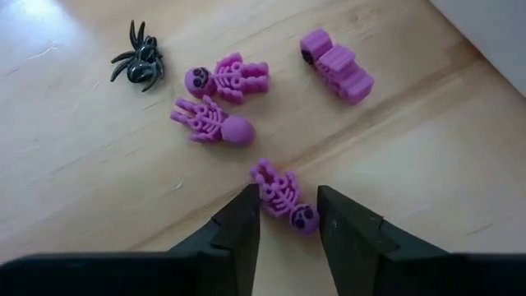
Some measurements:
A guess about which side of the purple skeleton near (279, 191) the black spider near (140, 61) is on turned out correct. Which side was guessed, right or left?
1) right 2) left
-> 2
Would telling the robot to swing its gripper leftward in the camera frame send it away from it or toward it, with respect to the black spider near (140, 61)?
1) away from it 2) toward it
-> 2
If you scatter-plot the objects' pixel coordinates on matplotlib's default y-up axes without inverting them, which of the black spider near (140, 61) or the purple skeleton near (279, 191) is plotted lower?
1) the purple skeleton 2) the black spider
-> 2
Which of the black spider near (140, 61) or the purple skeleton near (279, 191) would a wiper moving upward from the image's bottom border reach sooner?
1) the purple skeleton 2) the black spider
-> 1
